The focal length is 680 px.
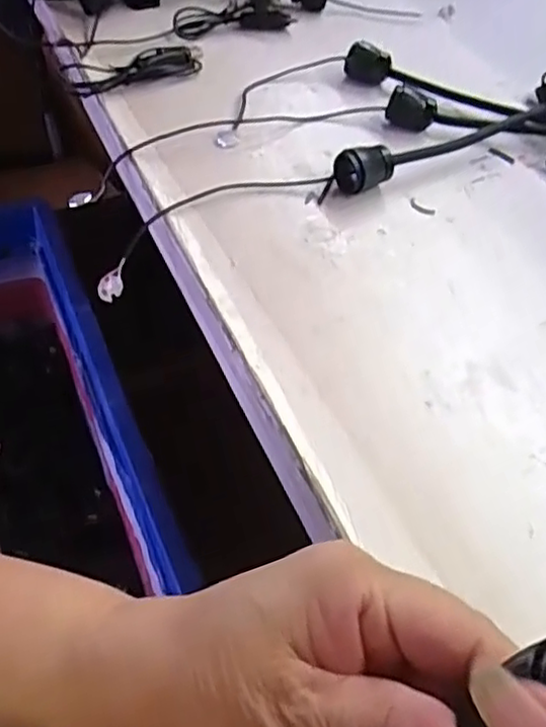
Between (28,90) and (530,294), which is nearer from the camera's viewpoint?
(530,294)

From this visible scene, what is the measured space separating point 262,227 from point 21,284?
655 mm

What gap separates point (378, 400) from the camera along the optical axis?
1.063 ft

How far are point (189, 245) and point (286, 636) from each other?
25.0 centimetres

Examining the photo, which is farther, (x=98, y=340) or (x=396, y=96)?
(x=98, y=340)

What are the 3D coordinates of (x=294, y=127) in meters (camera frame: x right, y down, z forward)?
(0.015, -0.169, 0.475)

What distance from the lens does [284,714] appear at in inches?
6.82

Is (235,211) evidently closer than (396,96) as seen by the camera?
Yes

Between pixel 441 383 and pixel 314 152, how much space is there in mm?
206

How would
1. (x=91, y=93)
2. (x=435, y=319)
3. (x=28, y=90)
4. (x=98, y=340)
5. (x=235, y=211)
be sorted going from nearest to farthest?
(x=435, y=319)
(x=235, y=211)
(x=91, y=93)
(x=98, y=340)
(x=28, y=90)

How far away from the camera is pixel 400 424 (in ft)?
1.037

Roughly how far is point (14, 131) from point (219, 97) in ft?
3.085

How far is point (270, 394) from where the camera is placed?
319mm

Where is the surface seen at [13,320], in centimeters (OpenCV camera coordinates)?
(-37.7, -6.4, 98.3)

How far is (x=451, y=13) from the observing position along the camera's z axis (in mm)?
642

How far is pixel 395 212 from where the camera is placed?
0.427 m

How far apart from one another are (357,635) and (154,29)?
516 millimetres

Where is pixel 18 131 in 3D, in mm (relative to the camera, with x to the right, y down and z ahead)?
(-489, -449, 1279)

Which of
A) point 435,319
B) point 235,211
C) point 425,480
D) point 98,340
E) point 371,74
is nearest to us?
point 425,480

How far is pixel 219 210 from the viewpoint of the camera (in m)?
0.410

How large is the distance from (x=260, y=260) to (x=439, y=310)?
10.1 cm

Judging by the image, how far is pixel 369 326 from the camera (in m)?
0.356

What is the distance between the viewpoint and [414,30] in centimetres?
62.9
